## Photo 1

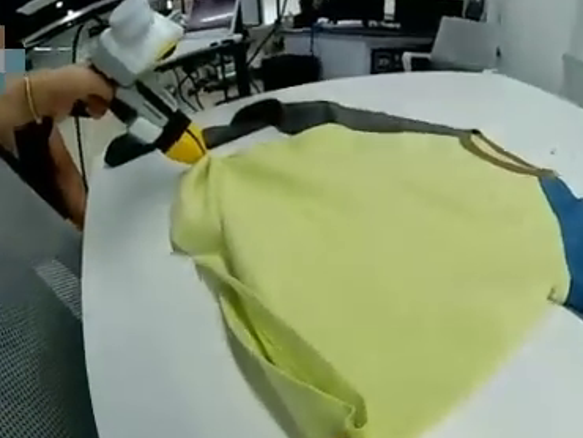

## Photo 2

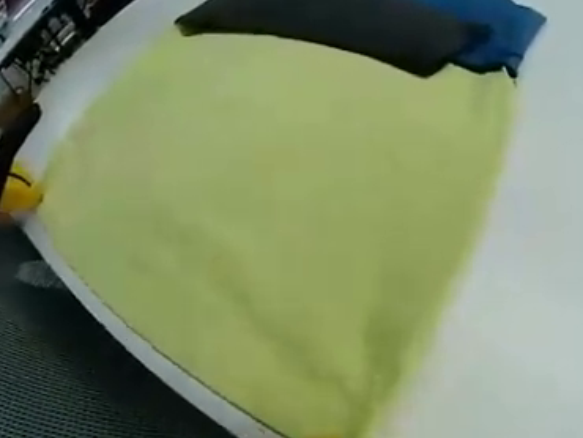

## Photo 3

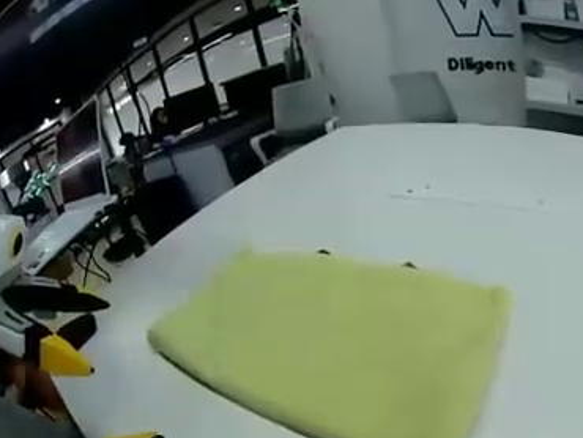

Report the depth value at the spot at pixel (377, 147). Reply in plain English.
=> Measured from the camera, the spot at pixel (377, 147) is 0.877 metres away.
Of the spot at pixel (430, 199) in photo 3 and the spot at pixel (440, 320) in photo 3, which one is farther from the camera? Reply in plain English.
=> Of the two, the spot at pixel (440, 320) in photo 3 and the spot at pixel (430, 199) in photo 3, the farther is the spot at pixel (430, 199) in photo 3.
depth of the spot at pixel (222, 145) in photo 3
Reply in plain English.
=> Seen from the camera, the spot at pixel (222, 145) in photo 3 lies at a depth of 2.231 metres.
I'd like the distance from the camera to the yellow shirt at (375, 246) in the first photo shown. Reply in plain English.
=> The yellow shirt at (375, 246) in the first photo shown is at a depth of 0.235 metres.
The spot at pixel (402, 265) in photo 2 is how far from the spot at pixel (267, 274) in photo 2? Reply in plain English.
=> The spot at pixel (402, 265) in photo 2 lies at a distance from the spot at pixel (267, 274) in photo 2 of about 0.063 metres.
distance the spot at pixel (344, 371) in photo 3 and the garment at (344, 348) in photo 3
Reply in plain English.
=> The segment joining the spot at pixel (344, 371) in photo 3 and the garment at (344, 348) in photo 3 has a length of 0.026 metres.
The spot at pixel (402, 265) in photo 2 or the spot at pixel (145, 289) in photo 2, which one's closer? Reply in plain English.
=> Between the spot at pixel (145, 289) in photo 2 and the spot at pixel (402, 265) in photo 2, the one more in the foreground is the spot at pixel (402, 265) in photo 2.
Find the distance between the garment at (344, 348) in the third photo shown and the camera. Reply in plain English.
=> The garment at (344, 348) in the third photo shown lies at roughly 0.287 metres from the camera.
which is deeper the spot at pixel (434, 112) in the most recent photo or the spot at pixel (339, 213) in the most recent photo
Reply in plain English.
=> Between the spot at pixel (339, 213) in the most recent photo and the spot at pixel (434, 112) in the most recent photo, the one that lies farther from the camera is the spot at pixel (434, 112) in the most recent photo.
